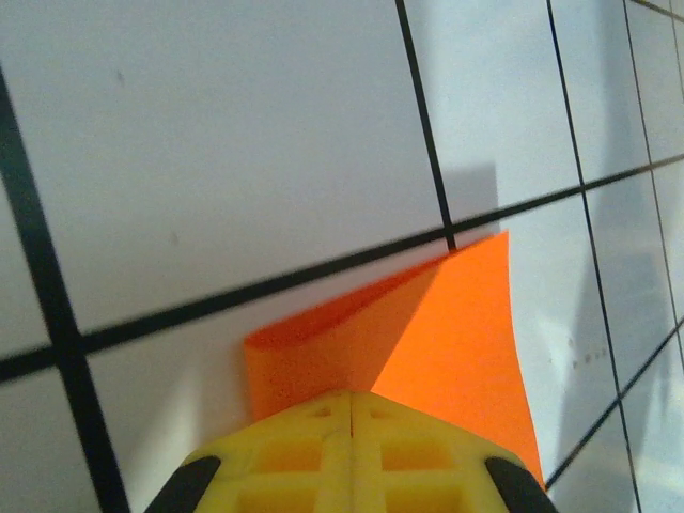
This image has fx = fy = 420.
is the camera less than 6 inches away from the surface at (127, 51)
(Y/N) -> Y.
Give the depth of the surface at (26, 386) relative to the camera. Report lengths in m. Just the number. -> 0.063
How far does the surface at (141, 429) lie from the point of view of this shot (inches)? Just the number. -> 2.8
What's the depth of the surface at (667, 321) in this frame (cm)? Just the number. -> 24.6
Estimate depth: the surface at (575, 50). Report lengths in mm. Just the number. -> 193
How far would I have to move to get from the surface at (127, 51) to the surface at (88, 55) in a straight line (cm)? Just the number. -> 0.7
